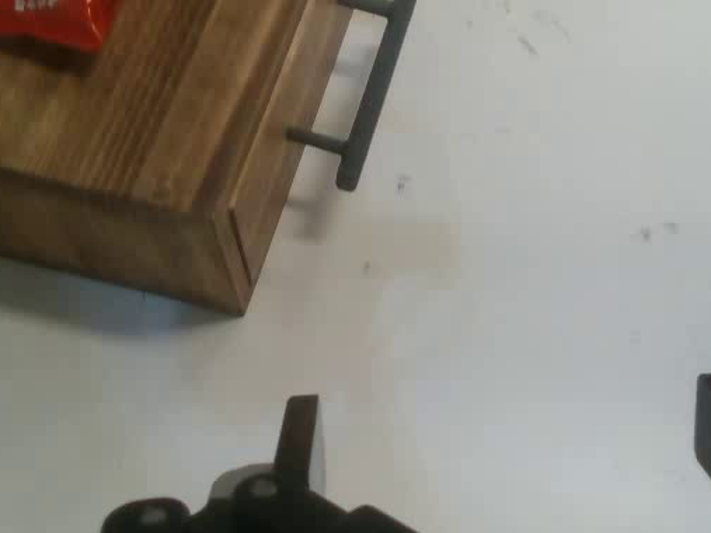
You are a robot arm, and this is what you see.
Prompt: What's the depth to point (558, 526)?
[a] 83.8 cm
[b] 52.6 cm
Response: b

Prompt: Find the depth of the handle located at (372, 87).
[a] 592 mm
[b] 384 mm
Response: a

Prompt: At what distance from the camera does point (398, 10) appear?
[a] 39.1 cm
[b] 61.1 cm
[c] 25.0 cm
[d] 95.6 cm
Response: b

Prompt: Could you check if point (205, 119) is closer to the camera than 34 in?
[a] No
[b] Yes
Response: b

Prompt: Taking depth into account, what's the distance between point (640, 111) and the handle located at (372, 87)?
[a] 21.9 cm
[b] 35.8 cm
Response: a

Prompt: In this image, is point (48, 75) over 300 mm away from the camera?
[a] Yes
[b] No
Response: a

